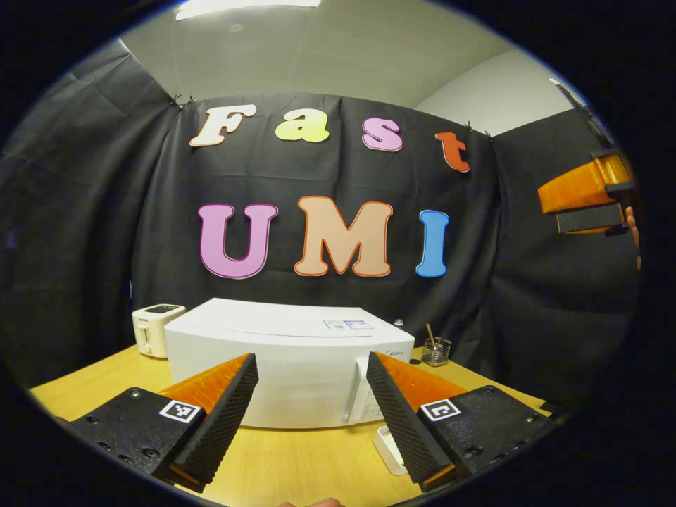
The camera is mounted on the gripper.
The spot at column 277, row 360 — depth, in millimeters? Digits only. 288
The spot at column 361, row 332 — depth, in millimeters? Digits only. 380
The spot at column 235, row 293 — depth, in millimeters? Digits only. 734
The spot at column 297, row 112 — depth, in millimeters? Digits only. 859
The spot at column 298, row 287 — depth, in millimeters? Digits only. 766
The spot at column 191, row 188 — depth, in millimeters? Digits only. 738
